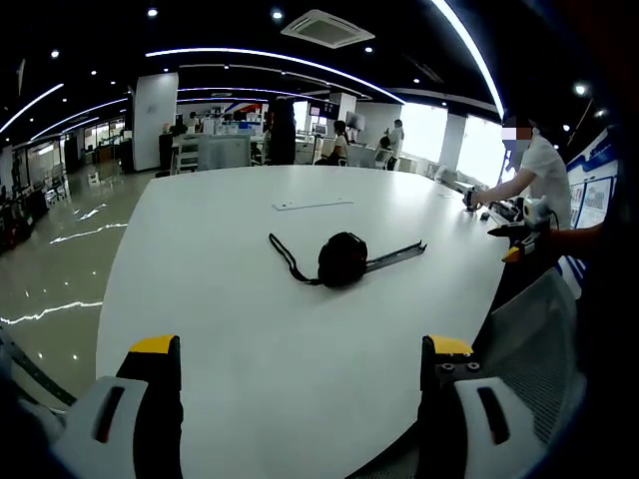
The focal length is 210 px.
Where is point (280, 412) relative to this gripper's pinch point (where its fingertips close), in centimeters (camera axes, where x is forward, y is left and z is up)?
(5.3, 3.5, -12.1)

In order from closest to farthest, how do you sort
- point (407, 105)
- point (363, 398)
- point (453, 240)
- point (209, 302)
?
point (363, 398) → point (209, 302) → point (453, 240) → point (407, 105)

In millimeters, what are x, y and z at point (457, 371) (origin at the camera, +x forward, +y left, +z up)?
(62, -64, -56)

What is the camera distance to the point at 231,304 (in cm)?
29.0

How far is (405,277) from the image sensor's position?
402 mm

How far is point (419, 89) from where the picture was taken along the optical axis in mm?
3458

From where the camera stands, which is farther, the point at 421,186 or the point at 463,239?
the point at 421,186

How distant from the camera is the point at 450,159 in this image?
4108mm

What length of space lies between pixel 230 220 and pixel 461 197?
1842mm

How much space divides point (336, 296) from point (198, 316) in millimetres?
218

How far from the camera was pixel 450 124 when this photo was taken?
3.782m

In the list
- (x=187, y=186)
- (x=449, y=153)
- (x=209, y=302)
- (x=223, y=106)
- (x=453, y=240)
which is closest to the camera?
(x=209, y=302)

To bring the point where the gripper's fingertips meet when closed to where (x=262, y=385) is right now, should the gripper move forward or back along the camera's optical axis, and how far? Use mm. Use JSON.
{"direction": "forward", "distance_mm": 78}

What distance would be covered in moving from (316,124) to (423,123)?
3289 mm

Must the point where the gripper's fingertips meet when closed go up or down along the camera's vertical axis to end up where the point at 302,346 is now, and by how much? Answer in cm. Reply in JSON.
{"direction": "down", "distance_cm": 7.5}

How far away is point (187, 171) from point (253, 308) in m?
3.034

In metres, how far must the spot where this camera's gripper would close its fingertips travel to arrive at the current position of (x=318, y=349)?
0.153

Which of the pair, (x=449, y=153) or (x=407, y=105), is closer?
(x=449, y=153)

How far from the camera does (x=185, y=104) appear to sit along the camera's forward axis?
453.4 cm

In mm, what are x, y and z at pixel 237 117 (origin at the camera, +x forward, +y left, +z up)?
(5171, 2138, 3687)

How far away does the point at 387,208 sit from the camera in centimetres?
77.3

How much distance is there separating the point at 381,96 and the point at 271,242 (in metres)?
7.124

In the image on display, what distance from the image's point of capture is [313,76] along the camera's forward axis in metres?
4.527

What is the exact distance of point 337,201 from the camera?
0.743 meters

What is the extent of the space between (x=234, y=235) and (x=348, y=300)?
0.290 m

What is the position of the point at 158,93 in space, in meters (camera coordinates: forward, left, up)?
(3.060, 3.606, 3.553)

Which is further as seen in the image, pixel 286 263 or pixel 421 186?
pixel 421 186
